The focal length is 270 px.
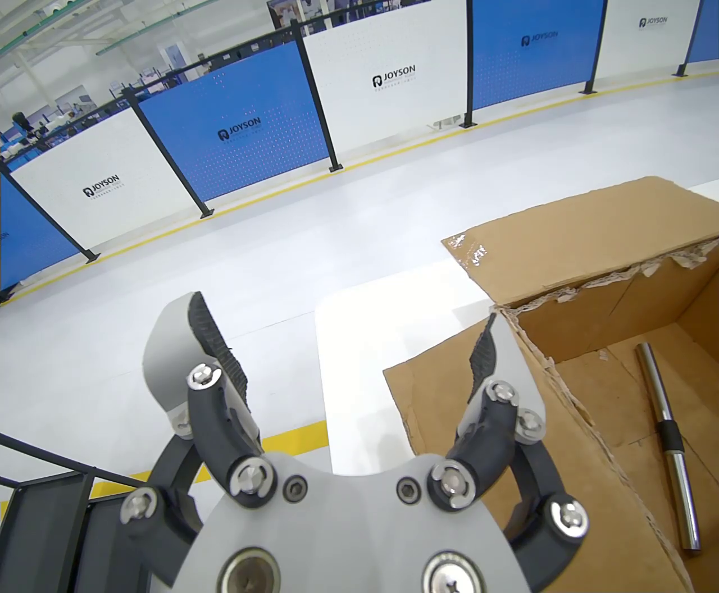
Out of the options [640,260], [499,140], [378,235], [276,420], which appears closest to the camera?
[640,260]

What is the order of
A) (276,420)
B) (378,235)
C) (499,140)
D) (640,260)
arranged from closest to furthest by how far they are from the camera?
1. (640,260)
2. (276,420)
3. (378,235)
4. (499,140)

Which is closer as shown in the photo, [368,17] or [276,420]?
[276,420]

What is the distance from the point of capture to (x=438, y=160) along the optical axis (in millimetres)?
2293

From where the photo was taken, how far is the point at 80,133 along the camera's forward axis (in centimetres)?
206.7

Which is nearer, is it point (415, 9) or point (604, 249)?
point (604, 249)

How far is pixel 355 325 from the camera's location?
46.2 cm

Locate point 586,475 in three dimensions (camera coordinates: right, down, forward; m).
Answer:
(0.141, 0.102, 0.147)

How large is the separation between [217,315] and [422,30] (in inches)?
108.71

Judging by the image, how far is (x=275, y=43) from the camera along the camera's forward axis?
2.004 m

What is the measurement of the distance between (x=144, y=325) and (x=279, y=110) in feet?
6.711

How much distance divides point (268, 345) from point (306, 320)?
0.234 m

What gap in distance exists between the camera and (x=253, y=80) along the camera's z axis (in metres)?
2.108

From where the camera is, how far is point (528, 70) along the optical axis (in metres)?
2.452

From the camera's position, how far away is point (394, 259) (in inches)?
62.44

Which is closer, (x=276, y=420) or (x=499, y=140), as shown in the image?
(x=276, y=420)

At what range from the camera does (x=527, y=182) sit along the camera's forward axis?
1.796m

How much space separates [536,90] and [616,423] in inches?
144.23

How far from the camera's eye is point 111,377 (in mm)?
1500

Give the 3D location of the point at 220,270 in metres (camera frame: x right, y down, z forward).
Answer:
(-0.938, -0.239, 1.962)

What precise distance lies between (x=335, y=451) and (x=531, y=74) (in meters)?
3.742

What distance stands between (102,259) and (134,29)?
2.454 metres

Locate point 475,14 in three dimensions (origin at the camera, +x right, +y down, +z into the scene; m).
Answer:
(1.086, -2.467, 2.089)
